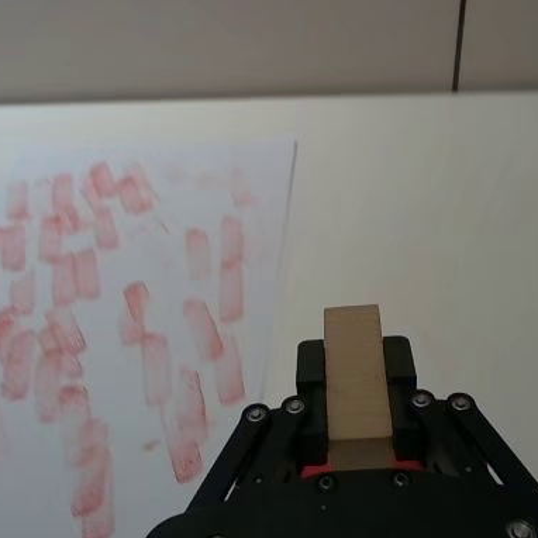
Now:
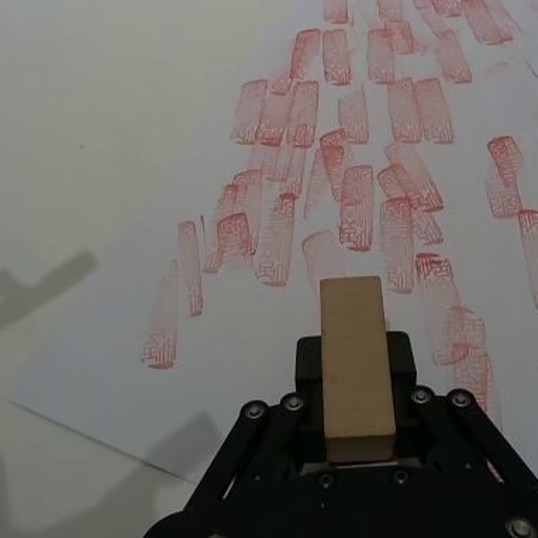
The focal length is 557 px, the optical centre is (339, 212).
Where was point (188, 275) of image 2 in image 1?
out of view
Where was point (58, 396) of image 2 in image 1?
out of view
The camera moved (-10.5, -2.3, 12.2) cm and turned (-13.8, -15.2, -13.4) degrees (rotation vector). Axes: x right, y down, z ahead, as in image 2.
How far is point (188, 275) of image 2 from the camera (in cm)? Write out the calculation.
In image 1: out of view, so can't triangulate
Depth ≈ 20.5 cm
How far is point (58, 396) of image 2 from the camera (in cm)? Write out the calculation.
In image 1: out of view, so can't triangulate
Depth ≈ 18.8 cm
